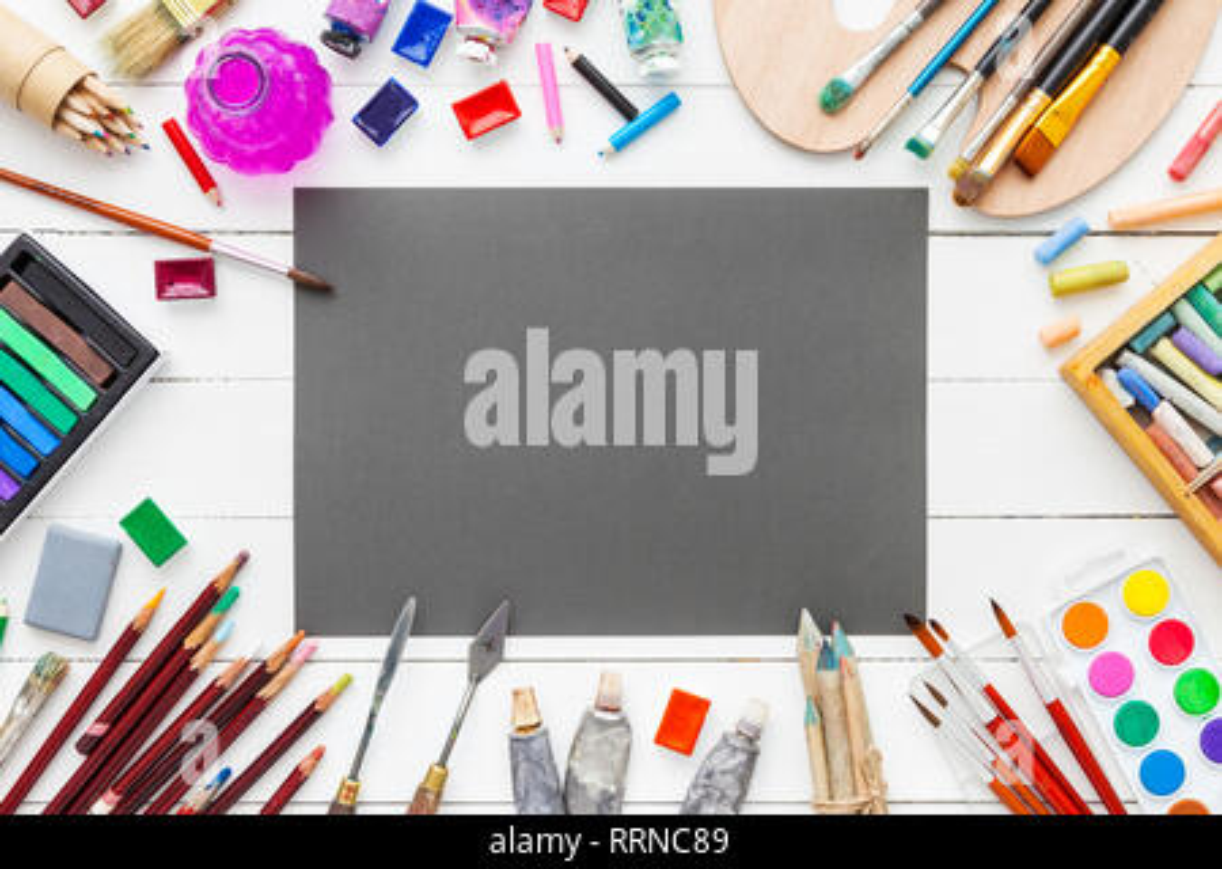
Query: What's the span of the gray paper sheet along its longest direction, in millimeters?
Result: Roughly 295 mm
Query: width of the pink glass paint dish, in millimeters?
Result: Roughly 68 mm
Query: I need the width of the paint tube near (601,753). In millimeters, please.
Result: Roughly 26 mm
